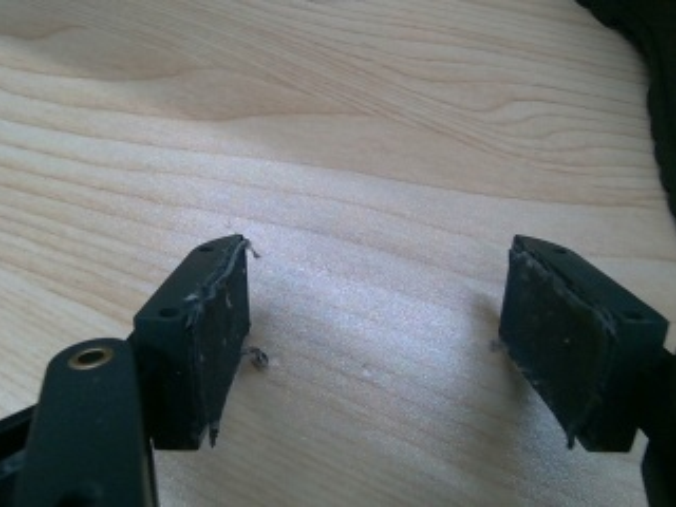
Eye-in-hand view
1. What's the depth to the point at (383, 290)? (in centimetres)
11.1 cm.
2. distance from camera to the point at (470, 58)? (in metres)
Maybe 0.152 m.
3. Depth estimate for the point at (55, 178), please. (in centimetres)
It's roughly 12.8 cm from the lens.
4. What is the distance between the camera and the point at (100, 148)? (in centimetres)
Close to 13.3 cm.
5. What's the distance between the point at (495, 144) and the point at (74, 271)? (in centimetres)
Close to 11.9 cm.
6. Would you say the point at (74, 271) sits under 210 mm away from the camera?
yes
